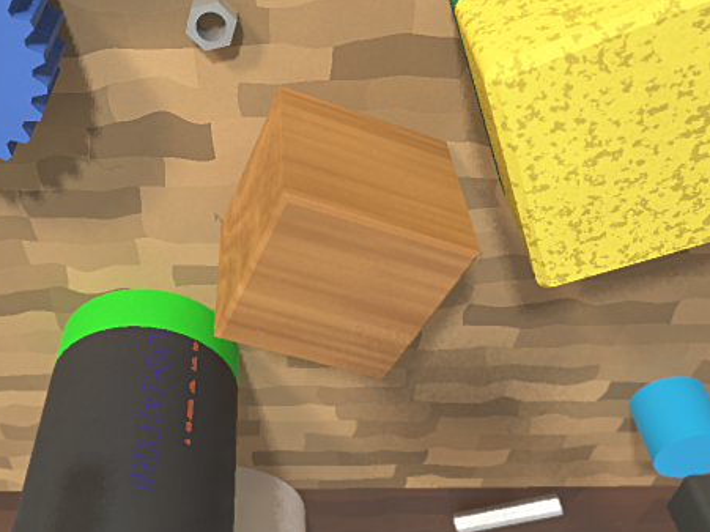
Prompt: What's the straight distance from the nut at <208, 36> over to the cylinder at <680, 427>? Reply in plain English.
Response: 18.3 cm

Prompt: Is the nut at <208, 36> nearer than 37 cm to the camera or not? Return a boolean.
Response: true

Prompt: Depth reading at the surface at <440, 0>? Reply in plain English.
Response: 16.7 cm.

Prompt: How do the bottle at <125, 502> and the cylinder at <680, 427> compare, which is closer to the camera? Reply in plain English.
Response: Going with the bottle.

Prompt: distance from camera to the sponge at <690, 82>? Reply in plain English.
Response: Maybe 14.2 cm.

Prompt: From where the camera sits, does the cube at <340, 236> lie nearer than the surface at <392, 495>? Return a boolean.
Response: true

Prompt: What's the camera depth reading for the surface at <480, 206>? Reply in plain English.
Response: Roughly 20.5 cm.

